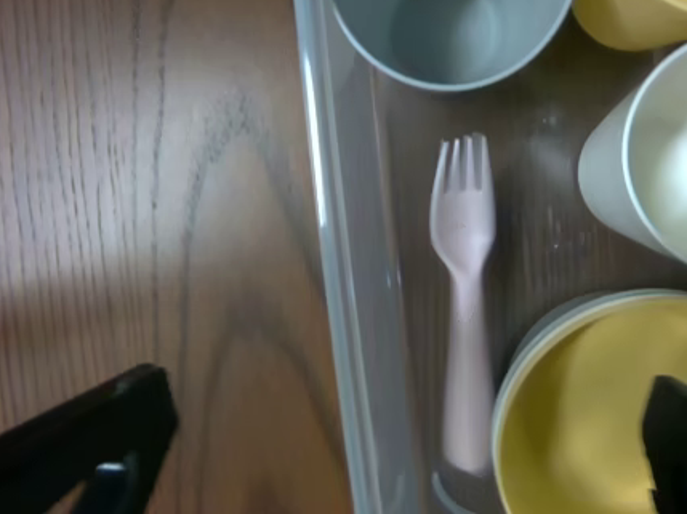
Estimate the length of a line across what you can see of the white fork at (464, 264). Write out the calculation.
Real size ≈ 15.6 cm
Opposite edges: (457, 139), (476, 473)
Apparent size = √((476 - 457)² + (473 - 139)²) = 335 px
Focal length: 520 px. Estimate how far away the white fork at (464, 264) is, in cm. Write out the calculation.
Distance from the camera = focal length × real size / apparent size = 520 × 15.6 / 335 = 24.2 cm
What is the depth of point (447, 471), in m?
0.26
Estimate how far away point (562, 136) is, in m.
0.24
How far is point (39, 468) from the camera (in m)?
0.06
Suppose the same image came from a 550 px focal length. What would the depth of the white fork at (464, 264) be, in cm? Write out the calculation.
Distance from the camera = focal length × real size / apparent size = 550 × 15.6 / 335 = 25.6 cm
